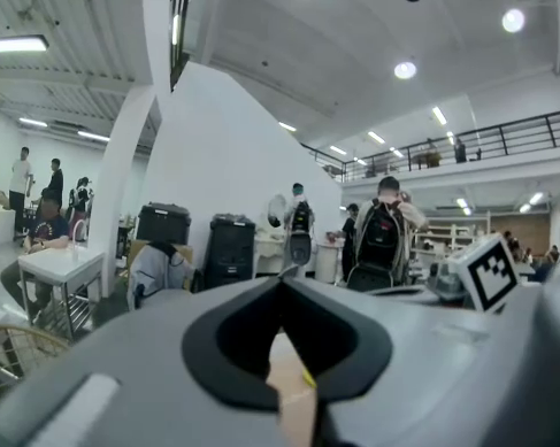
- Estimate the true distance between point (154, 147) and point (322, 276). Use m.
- roughly 3.626 m
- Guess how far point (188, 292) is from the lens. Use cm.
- Point (188, 292) sits about 125.3 cm away.
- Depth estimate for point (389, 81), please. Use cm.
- Around 358.4 cm.
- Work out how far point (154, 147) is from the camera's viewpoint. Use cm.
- I'd estimate 202.4 cm.
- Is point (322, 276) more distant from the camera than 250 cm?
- Yes.
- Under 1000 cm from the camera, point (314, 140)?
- Yes.
